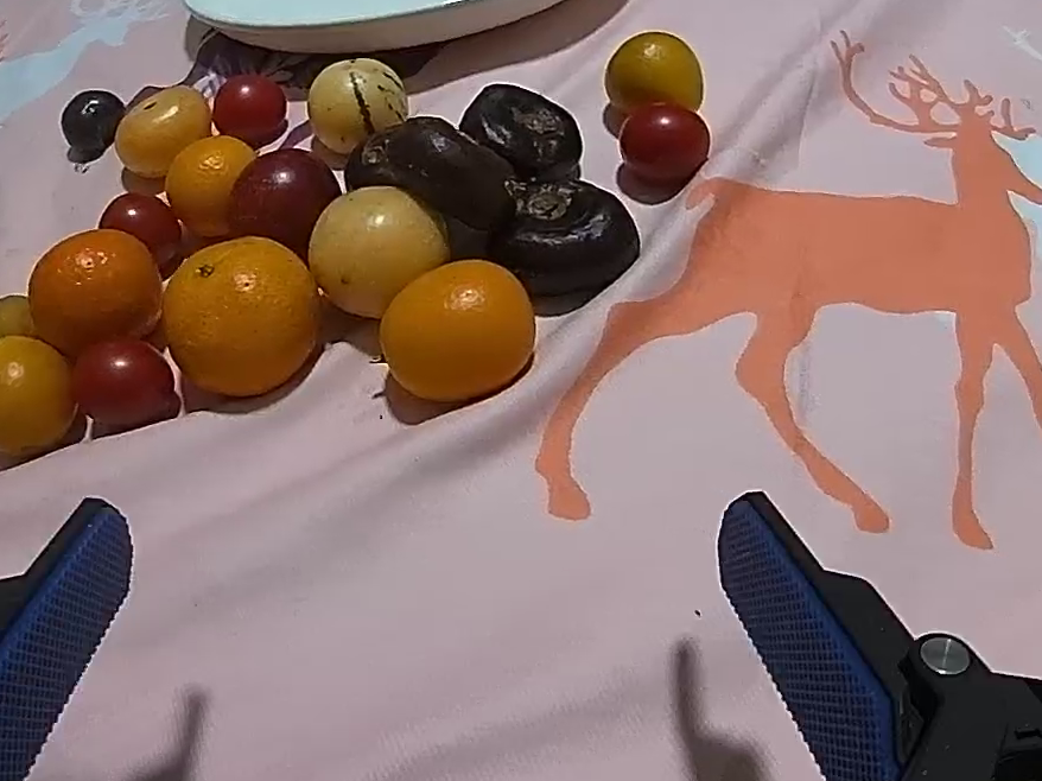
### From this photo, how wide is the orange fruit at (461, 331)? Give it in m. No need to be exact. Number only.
0.04

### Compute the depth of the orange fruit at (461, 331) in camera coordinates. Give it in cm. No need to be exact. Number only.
18

